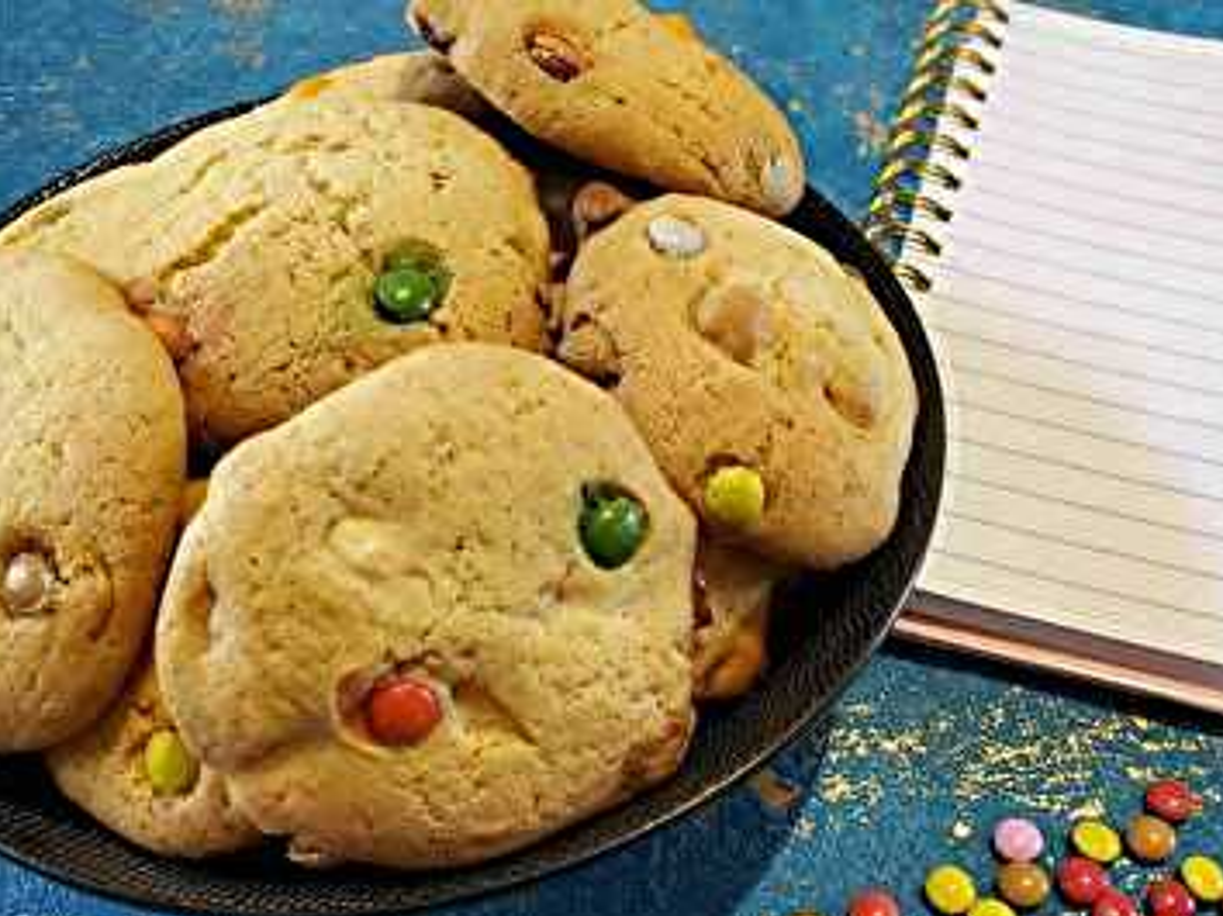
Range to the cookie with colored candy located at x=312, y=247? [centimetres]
32.0 centimetres
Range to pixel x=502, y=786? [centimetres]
29.9 centimetres
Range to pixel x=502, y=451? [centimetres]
29.7 centimetres
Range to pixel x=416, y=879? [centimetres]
30.4 centimetres
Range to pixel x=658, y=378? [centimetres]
32.0 centimetres
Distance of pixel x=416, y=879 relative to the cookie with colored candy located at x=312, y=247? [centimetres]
9.5 centimetres
